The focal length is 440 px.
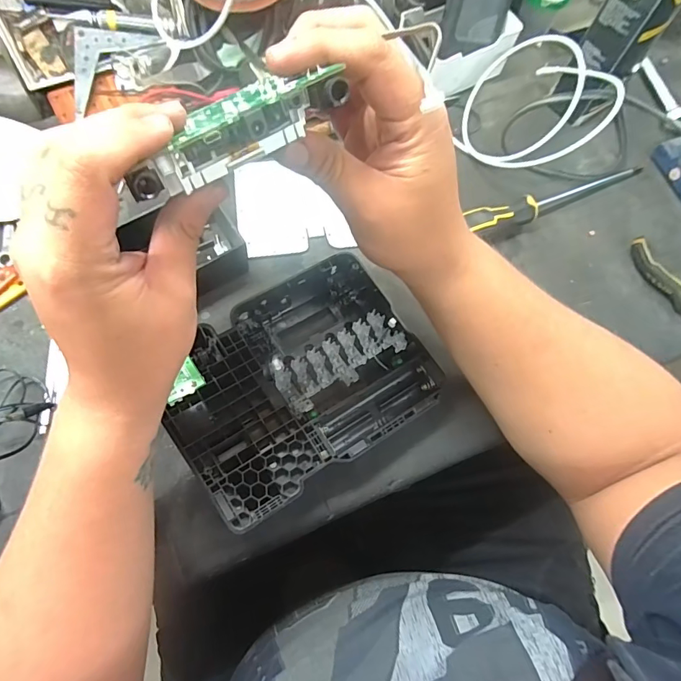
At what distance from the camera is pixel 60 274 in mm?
171

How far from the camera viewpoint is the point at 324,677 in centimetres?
30.7

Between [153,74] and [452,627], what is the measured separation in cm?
58.7

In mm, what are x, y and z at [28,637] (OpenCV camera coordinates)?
(-171, 162, 206)

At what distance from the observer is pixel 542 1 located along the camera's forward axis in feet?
1.812

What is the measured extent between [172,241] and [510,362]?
0.234 metres

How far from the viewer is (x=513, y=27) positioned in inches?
20.69

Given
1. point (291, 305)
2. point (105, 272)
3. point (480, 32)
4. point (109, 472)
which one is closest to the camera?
point (105, 272)

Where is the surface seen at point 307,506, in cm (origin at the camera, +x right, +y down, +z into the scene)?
(-2.8, 13.7, 34.3)

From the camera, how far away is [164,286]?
0.690ft

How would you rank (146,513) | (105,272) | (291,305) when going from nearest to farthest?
1. (105,272)
2. (146,513)
3. (291,305)

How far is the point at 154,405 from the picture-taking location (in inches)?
9.19

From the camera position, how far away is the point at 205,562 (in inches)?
12.49

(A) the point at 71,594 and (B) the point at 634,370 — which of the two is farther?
(B) the point at 634,370

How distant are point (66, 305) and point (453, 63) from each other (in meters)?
0.494

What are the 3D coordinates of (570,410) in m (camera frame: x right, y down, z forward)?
(0.159, 0.051, 0.321)

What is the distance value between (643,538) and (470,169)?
0.382 meters

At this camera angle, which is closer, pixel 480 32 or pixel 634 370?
pixel 634 370

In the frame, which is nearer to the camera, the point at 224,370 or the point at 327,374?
the point at 224,370

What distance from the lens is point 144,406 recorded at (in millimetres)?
225

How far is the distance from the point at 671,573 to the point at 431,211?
0.822ft

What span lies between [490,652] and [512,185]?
433 millimetres

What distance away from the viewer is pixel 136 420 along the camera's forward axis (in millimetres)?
224
